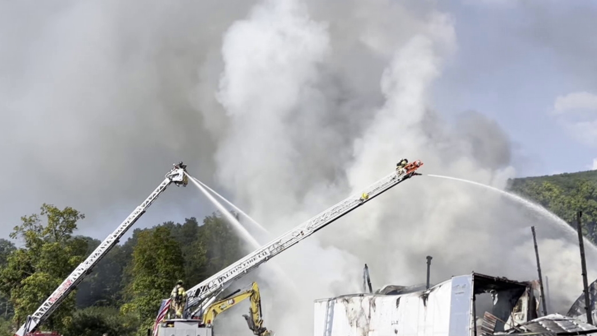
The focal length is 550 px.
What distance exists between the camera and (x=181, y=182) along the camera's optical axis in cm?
2935

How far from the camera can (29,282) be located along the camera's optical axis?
39.8 metres

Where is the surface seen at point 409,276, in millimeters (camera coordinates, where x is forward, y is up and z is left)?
(39633, -7815, -7982)

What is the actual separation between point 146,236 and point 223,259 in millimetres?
20510

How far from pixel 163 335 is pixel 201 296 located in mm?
5062

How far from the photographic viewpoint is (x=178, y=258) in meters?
48.8

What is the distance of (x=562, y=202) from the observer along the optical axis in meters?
60.5

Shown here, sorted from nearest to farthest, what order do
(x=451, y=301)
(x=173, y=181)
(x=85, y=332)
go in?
(x=451, y=301)
(x=173, y=181)
(x=85, y=332)

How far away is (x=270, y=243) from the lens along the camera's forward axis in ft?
83.7

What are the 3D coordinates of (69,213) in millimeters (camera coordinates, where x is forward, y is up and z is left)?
(44879, -3786, 18974)

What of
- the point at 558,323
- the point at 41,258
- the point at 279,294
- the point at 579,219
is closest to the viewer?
the point at 558,323

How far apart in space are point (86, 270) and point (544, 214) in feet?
93.2

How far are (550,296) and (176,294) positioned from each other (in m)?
27.5

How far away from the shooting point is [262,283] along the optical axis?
39.0 metres

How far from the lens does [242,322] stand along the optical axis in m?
45.9

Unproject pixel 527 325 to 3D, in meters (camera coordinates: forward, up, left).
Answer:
(16.28, -4.64, -6.72)

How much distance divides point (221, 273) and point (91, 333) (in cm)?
3925

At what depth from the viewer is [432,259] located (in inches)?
1562

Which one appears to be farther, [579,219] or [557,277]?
[557,277]

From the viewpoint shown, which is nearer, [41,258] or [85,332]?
[41,258]

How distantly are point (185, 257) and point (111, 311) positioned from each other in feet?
40.5

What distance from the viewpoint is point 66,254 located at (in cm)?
4248

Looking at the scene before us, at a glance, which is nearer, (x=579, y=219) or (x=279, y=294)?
(x=579, y=219)
